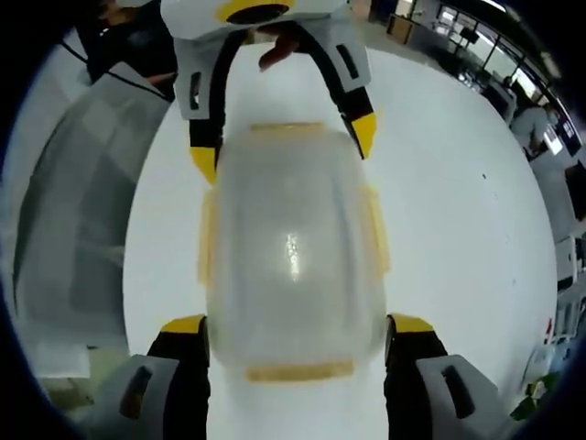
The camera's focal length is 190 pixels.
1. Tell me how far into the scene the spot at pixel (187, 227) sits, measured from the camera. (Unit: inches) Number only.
7.5
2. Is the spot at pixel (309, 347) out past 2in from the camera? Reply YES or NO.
YES
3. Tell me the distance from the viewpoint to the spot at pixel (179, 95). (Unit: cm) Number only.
9.6
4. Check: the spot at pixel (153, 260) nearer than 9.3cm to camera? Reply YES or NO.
NO
